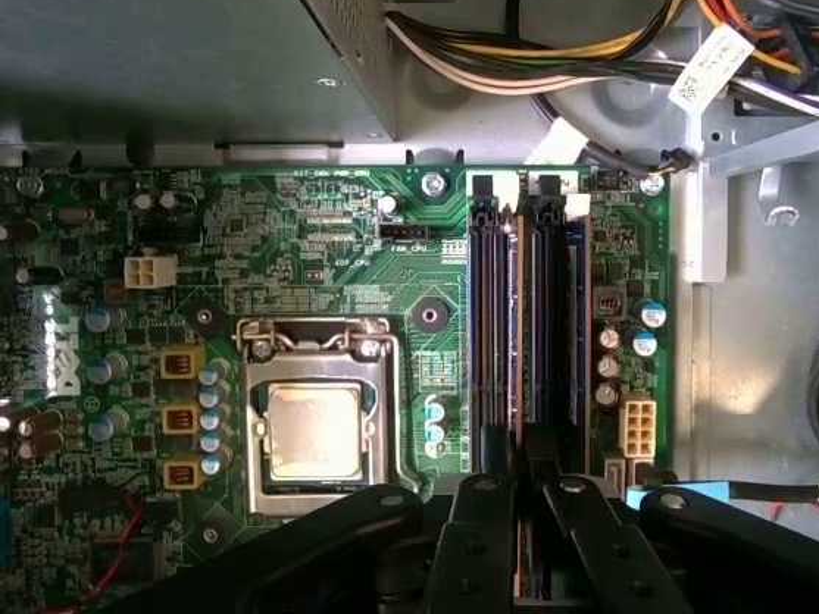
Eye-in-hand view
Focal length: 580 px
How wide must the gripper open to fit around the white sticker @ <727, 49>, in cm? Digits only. 1.2
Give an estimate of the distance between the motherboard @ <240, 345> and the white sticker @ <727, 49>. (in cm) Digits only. 17.3
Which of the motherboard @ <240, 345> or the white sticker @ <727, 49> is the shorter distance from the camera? white sticker
